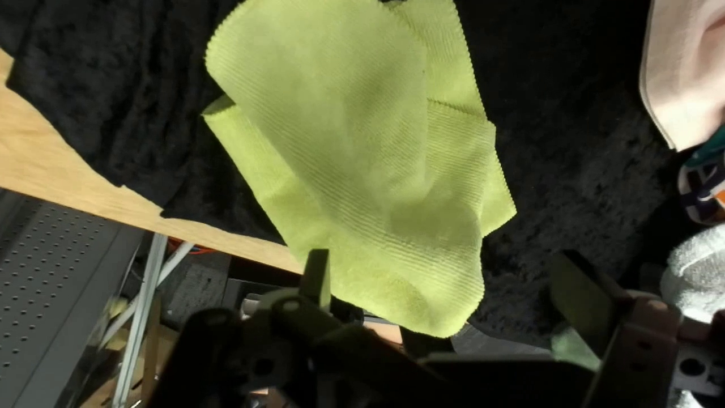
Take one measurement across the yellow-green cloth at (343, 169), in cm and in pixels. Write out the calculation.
Physical span ≈ 13.7 cm
Endpoints: (256, 198), (489, 121)
Apparent span = √((489 - 256)² + (198 - 121)²) = 245 px
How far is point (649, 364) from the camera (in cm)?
8.5
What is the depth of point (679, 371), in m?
0.111
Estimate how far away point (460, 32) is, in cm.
20.6
